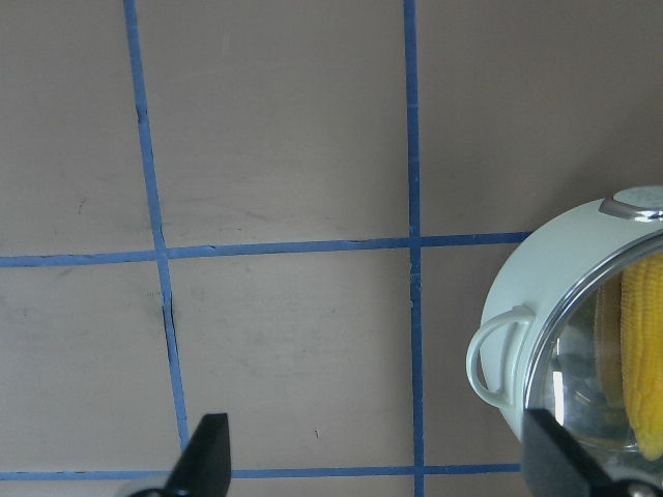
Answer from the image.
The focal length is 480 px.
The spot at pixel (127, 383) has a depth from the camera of 19.0 inches.
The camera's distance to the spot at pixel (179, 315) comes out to 18.3 inches.
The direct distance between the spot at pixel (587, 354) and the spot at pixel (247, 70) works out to 15.2 inches.
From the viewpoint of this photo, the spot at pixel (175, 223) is 17.5 inches away.
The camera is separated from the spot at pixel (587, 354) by 16.4 inches.
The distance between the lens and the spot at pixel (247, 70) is 16.3 inches.
